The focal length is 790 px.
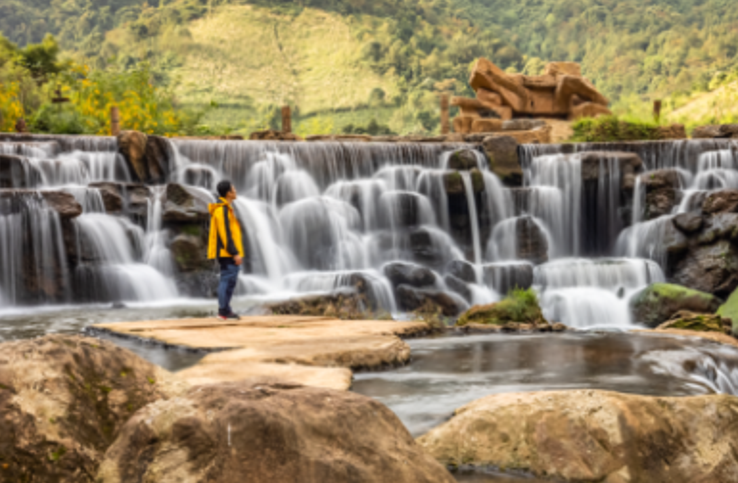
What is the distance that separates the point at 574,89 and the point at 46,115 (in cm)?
1559

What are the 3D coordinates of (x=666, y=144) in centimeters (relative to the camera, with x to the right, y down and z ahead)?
(665, -218, 1728)

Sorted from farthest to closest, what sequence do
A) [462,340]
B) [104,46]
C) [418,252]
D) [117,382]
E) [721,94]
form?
[104,46]
[721,94]
[418,252]
[462,340]
[117,382]

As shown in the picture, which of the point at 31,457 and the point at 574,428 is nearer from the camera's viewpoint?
the point at 31,457

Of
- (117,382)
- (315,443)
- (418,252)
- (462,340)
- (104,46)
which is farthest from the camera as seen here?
(104,46)

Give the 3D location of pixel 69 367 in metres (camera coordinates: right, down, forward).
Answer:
(-1.13, 0.49, 3.16)

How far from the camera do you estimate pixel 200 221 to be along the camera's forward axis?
14041 mm

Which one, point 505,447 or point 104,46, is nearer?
point 505,447

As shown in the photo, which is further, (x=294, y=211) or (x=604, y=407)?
(x=294, y=211)

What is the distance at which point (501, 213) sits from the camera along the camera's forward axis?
53.2 ft

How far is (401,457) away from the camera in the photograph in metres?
2.71

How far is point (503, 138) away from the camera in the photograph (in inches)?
676

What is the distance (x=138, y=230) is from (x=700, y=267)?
973cm

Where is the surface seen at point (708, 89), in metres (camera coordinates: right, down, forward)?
(19.89, -8.97, 45.20)

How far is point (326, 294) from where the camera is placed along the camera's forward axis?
10788 millimetres

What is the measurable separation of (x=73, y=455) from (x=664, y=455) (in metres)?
2.81

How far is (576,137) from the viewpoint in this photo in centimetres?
2132

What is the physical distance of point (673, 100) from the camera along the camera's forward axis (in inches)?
1818

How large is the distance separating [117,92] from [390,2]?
53707mm

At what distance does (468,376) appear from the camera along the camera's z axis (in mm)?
6134

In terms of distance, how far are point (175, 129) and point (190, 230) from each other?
14042 millimetres

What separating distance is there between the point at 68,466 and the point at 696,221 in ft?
43.4

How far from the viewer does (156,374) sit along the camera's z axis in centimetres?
356
